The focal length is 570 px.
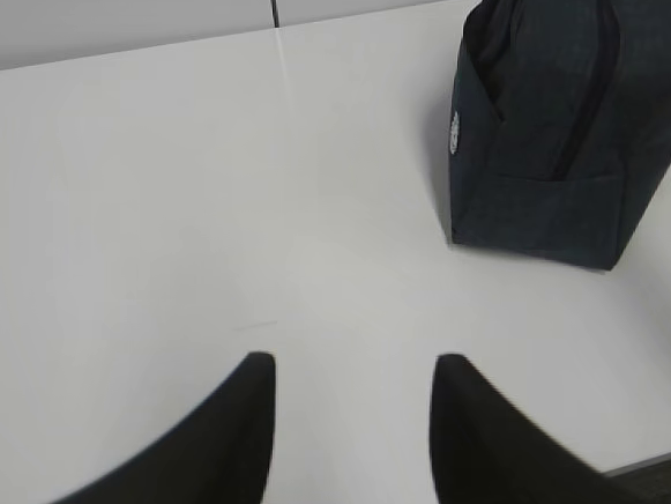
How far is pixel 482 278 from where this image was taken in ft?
1.494

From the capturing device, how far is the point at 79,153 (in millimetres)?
575

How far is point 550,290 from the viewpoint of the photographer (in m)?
0.444

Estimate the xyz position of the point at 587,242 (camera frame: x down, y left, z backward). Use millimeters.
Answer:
(-8, -192, -433)

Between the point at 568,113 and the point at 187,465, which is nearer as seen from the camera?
the point at 187,465

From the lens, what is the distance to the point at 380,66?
65.1 cm

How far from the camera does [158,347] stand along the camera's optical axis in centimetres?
42.9

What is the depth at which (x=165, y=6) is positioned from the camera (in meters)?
0.643

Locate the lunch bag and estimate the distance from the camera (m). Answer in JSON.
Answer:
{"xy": [567, 120], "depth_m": 0.359}

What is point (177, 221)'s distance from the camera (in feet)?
1.673

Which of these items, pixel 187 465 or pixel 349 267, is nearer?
pixel 187 465

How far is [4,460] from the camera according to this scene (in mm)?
382

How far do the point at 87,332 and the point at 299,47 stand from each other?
0.419 m

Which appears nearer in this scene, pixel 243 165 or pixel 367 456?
pixel 367 456

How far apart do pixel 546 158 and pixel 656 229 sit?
6.45 inches

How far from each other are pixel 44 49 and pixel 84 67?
0.148ft

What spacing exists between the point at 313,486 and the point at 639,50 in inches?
12.97

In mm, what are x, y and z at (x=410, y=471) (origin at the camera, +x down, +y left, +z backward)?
(137, -47, -364)
